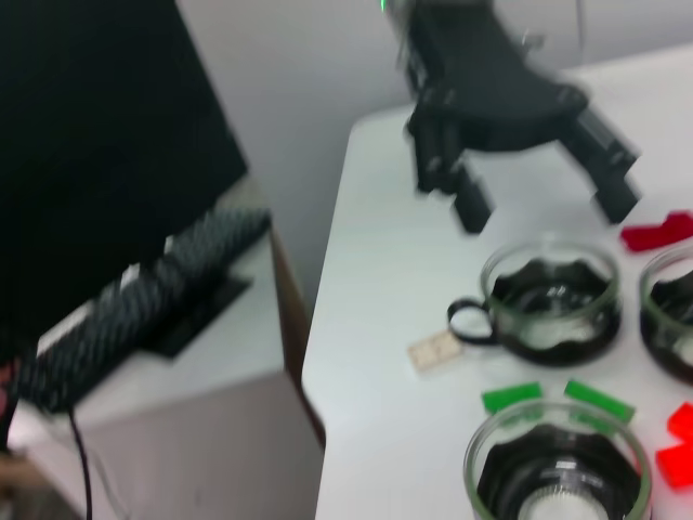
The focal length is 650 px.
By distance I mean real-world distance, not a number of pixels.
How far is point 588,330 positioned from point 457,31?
175 millimetres

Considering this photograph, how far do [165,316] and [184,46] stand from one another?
33.8 cm

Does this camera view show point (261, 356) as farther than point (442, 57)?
Yes

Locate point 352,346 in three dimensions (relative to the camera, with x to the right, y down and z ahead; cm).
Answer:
(-0.1, 5.6, 43.6)

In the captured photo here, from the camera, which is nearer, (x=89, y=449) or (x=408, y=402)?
(x=408, y=402)

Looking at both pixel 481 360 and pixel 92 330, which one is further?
pixel 92 330

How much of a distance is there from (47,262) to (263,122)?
0.916 feet

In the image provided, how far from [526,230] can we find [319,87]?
1.137ft

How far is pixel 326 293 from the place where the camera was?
0.490 meters

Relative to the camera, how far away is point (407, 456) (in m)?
0.357

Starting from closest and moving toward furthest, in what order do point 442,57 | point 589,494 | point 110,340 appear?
point 589,494 → point 442,57 → point 110,340

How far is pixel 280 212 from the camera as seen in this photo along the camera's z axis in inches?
33.26

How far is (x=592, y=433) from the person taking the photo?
301 mm

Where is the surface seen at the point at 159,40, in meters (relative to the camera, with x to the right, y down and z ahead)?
(-0.226, -0.259, 0.775)

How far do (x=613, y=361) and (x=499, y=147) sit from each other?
135 mm

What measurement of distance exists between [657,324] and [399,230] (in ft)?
0.780

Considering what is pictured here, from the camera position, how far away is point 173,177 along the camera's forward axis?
32.26 inches

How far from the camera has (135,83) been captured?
0.752 m

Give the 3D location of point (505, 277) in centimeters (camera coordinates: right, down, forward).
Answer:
(9.3, 1.0, 40.4)

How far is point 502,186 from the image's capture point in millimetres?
534

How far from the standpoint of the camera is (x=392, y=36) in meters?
0.690

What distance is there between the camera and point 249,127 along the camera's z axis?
2.531 feet

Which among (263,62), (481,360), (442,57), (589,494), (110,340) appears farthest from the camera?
(110,340)
